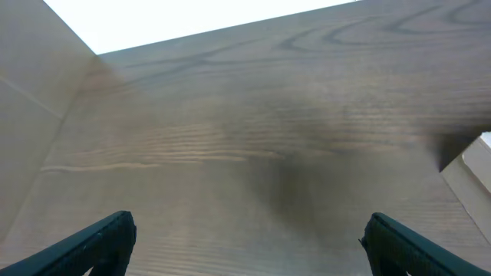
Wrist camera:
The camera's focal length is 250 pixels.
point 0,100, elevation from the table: 11.8 cm
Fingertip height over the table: 25.7 cm
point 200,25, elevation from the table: 1.6 cm
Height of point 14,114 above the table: 8.9 cm
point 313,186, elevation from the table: 0.0 cm
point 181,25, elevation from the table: 2.8 cm
